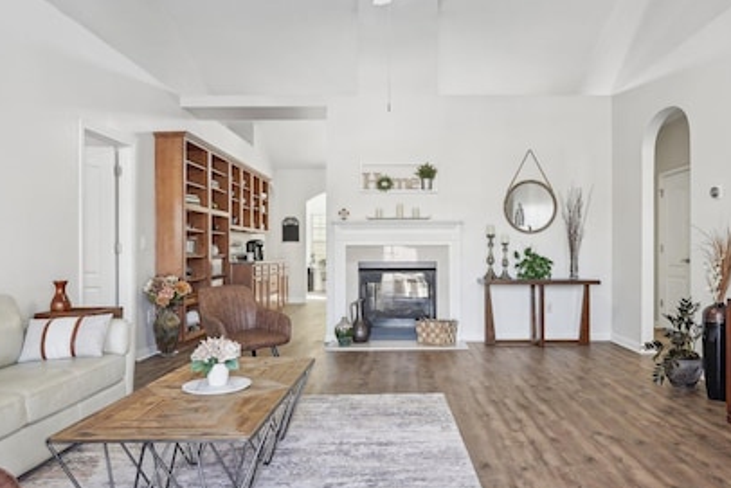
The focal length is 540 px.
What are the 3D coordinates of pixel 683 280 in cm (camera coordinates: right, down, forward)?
(379, 43, 611)

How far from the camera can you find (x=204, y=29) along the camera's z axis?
21.4ft

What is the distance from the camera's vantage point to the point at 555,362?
4.99 metres

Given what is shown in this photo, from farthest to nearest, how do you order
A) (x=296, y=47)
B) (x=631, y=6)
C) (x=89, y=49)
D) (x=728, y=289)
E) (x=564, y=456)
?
(x=296, y=47) → (x=631, y=6) → (x=89, y=49) → (x=728, y=289) → (x=564, y=456)

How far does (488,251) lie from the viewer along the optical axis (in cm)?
606

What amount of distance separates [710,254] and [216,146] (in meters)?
5.94

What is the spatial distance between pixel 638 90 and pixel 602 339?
2.76 metres

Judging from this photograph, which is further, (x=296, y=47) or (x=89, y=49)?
(x=296, y=47)

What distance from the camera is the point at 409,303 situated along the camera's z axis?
21.0 ft

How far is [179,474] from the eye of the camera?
274cm

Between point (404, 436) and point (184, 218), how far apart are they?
154 inches

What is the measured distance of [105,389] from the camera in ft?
11.2

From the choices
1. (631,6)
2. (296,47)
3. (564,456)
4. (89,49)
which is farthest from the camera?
(296,47)

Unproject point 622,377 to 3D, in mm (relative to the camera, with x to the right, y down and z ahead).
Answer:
(2175, 1123, 4393)

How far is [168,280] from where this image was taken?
557cm

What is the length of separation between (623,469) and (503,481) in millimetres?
646

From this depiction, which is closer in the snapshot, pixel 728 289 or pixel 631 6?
pixel 728 289

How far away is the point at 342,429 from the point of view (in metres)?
3.31

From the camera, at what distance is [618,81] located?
20.1ft

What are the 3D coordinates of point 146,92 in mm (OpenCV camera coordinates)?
(-2205, -1548, 5671)

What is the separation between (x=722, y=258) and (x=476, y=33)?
385 centimetres

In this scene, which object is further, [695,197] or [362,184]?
[362,184]

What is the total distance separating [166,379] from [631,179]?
4.87 metres
